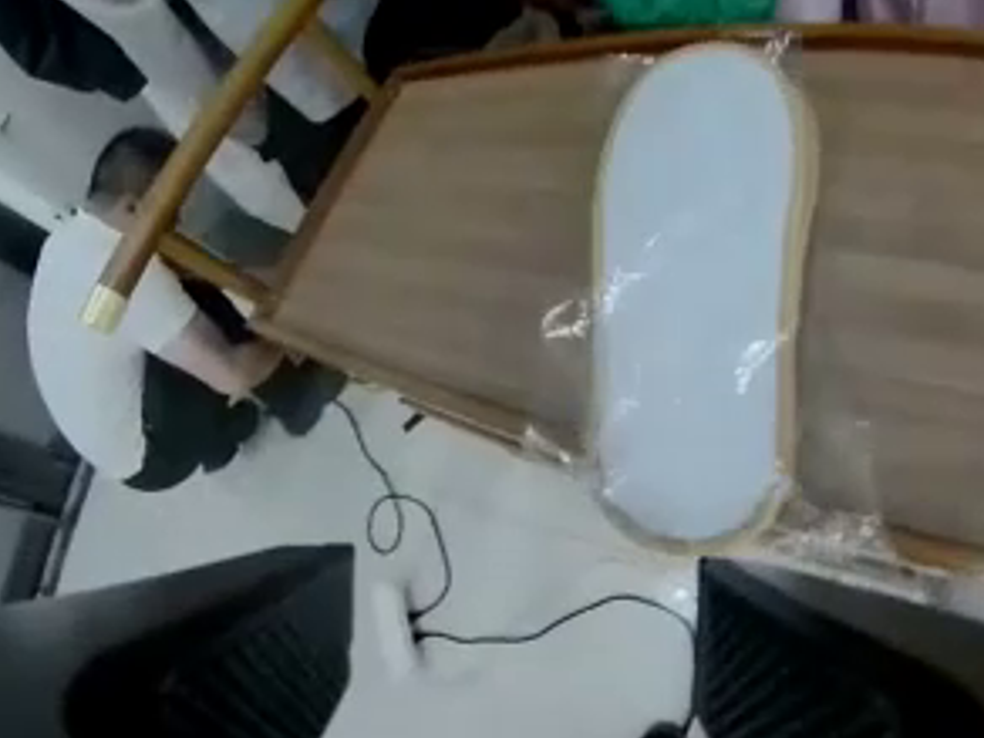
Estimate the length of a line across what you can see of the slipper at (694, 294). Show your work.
Real span: about 10.7 cm
Edges: (593, 286), (798, 303)
Span in the image = sqrt((798 - 593)^2 + (303 - 286)^2) = 206 px
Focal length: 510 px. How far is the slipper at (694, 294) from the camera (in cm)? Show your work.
Distance from the camera = focal length * real span / span in the image = 510 * 10.7 / 206 = 26.5 cm
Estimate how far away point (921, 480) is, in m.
0.188
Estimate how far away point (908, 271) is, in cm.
22.2
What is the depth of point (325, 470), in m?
1.211
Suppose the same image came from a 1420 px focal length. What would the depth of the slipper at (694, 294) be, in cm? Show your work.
Distance from the camera = focal length * real span / span in the image = 1420 * 10.7 / 206 = 73.8 cm
